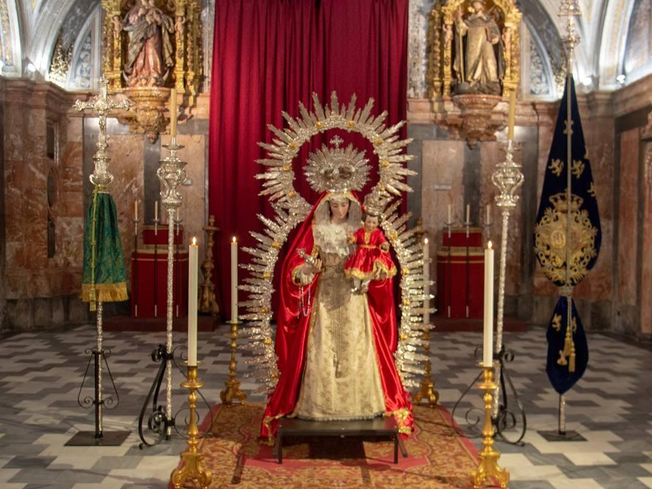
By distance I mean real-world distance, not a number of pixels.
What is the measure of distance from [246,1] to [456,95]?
391 cm

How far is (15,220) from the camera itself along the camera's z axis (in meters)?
10.8

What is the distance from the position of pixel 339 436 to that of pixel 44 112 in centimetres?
823

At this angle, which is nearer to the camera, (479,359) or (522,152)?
(479,359)

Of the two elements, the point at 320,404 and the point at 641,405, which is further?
the point at 641,405

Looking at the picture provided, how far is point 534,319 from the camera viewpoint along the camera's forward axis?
466 inches

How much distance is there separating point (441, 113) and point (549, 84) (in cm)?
207

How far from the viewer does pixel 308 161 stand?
5055 millimetres

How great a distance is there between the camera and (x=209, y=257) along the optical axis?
11320 mm

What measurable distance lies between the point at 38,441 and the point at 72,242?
280 inches

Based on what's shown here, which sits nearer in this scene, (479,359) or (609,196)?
(479,359)

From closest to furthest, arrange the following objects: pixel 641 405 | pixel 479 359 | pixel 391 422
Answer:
pixel 391 422 < pixel 641 405 < pixel 479 359

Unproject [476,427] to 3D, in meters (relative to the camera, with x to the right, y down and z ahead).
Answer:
(1.26, 1.53, 5.69)

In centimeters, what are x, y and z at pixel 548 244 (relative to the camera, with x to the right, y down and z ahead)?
(179, 0, 551)

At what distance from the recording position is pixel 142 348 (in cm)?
933

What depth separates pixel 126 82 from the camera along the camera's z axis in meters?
11.8

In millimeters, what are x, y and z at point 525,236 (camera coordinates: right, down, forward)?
(3523, -142, 12040)

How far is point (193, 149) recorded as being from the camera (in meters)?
12.0

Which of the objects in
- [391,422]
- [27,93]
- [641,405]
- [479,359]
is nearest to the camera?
[391,422]

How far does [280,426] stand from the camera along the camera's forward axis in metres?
4.76

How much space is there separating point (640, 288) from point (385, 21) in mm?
6050

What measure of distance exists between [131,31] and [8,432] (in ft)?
26.3

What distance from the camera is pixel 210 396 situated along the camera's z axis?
6.73 meters
